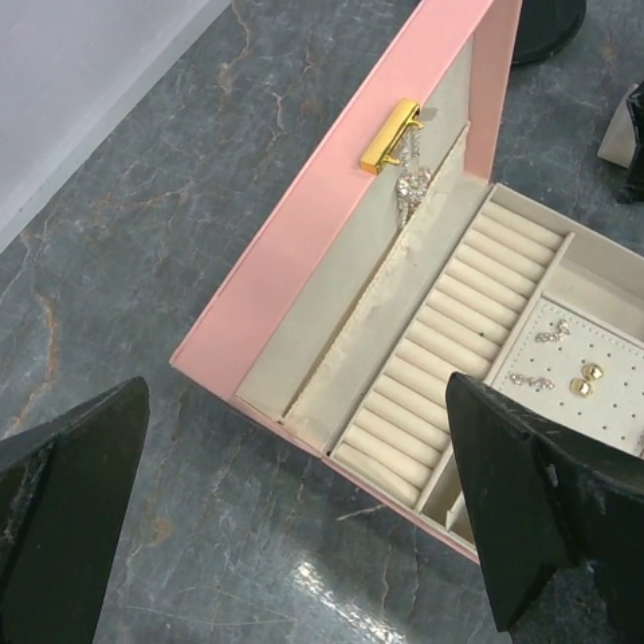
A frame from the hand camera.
Q: Is the lid at (x=444, y=32) within 0.03 meters of the gripper's line of approach? Write 1 for yes and 0 for no.
A: 0
Q: Check: the pink box at (x=334, y=334) lies to the left of the end effector? Write 1 for yes and 0 for no.
A: 0
Q: In this picture, how far from the camera is the pink box at (x=334, y=334)? In m, please. A rough figure will do.
A: It's roughly 0.30 meters from the lens.
Q: Along the gripper's pointing direction, would the lid at (x=444, y=32) lie beyond a 0.092 meters advance? Write 1 for yes and 0 for no.
A: 1
